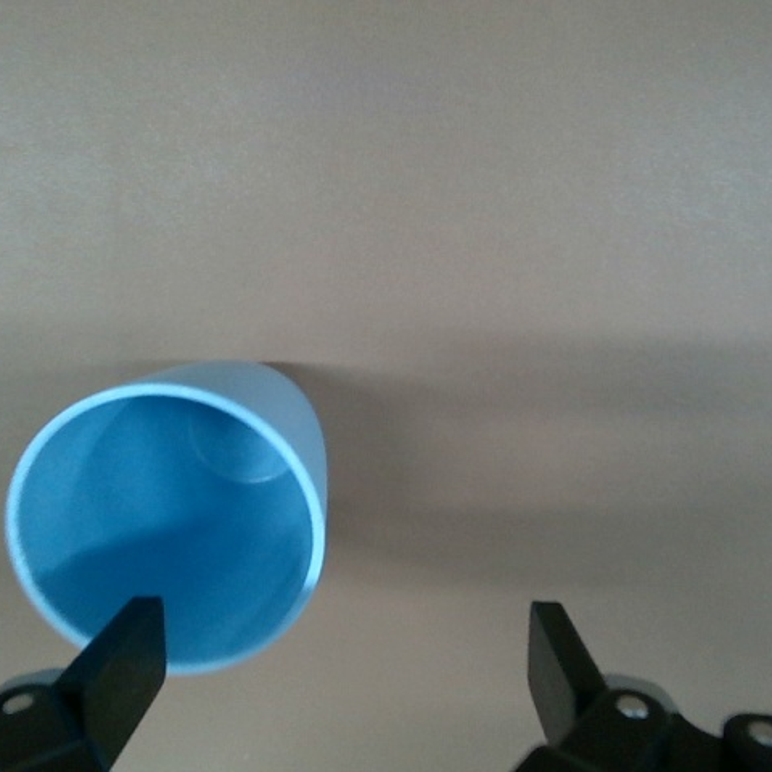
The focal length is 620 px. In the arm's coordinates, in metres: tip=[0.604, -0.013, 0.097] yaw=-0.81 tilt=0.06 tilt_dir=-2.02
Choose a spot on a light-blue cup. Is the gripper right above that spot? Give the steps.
Light-blue cup: pixel (172, 486)
Spot straight below the gripper: (359, 490)
Error right in the image ≈ -0.071 m
Error up in the image ≈ 0.011 m
Image right, in the arm's axes = (cos(yaw), sin(yaw)) = (cos(-0.81), sin(-0.81)) = (0.689, -0.724)
Image up, in the arm's axes = (-sin(yaw), cos(yaw)) = (0.724, 0.689)
Move = error right × image right + error up × image up = -0.071 × (0.689, -0.724) + 0.011 × (0.724, 0.689) = (-0.041, 0.059) m
Target = tip + move = (0.604, -0.013) + (-0.041, 0.059) = (0.563, 0.046) m
Length of the move = √((-0.041)² + 0.059²) = 0.072 m
Lined up (within 0.02 m)? 0.072 ≥ 0.02, so no
